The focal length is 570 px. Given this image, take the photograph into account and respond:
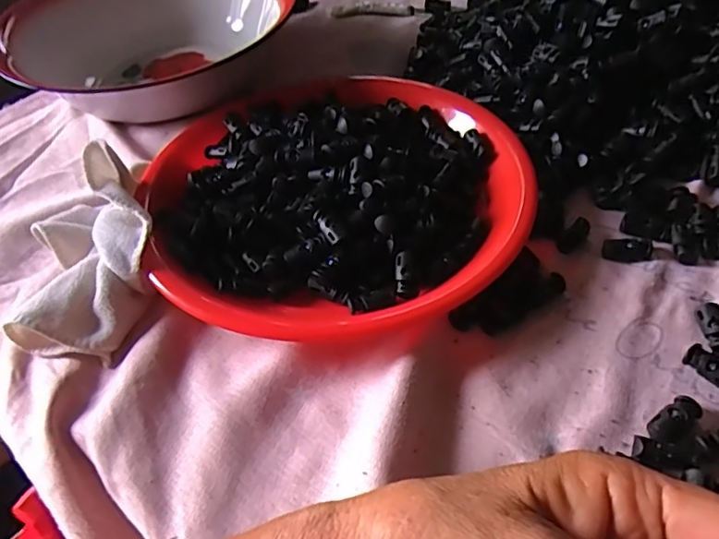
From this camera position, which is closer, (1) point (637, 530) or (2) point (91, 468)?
(1) point (637, 530)

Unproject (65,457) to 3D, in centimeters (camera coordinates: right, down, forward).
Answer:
(-15.0, 9.6, 28.7)

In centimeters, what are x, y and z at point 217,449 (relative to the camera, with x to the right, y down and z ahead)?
(-7.1, 9.0, 28.2)

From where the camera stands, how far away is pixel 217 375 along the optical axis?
311 millimetres

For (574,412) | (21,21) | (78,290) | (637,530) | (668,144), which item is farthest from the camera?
(21,21)

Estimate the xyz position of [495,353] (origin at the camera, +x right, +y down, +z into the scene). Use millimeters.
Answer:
(75, 47, 311)

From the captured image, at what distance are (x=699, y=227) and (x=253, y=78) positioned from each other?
13.88 inches

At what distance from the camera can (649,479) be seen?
0.168 m

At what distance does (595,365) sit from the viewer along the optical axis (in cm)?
30.2

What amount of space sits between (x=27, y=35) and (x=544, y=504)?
526 millimetres

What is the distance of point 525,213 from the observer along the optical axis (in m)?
0.348

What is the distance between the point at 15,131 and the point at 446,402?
425 mm

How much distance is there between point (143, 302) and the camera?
0.341 metres

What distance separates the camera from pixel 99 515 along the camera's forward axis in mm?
277

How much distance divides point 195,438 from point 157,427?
0.071ft

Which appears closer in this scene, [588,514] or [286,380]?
[588,514]

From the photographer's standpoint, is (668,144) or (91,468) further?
(668,144)

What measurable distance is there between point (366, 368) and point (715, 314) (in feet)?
0.628

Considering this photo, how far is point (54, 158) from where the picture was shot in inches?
18.04

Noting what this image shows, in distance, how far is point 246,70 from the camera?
19.02 inches

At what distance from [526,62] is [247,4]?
25.7 centimetres

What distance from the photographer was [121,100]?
1.478 ft

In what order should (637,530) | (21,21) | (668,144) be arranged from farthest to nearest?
(21,21)
(668,144)
(637,530)
